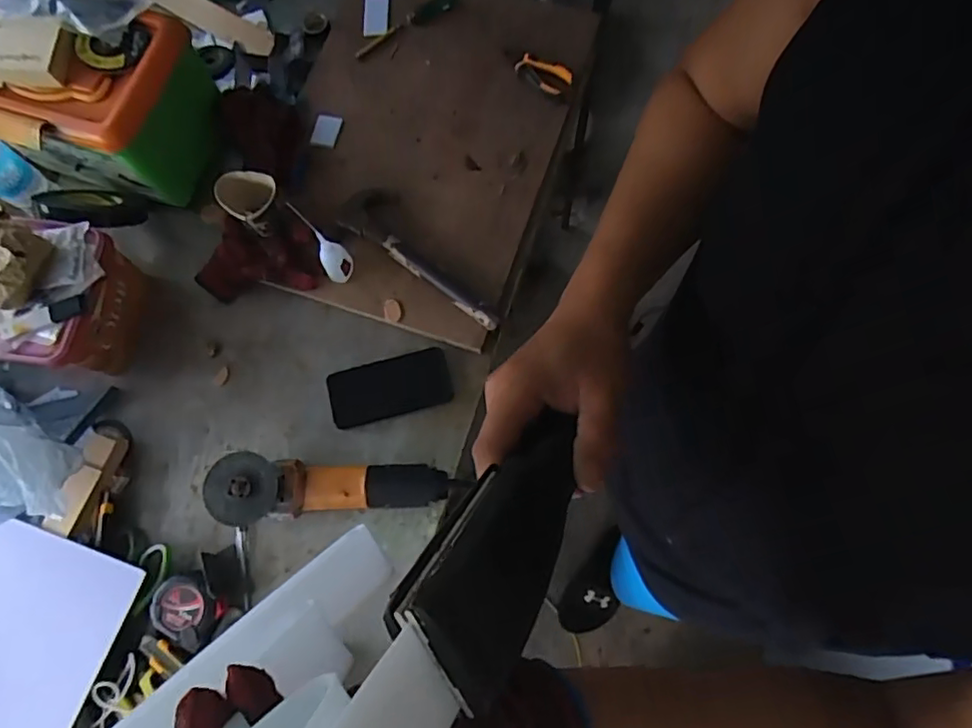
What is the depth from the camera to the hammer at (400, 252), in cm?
83.7
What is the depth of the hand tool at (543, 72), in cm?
91.0
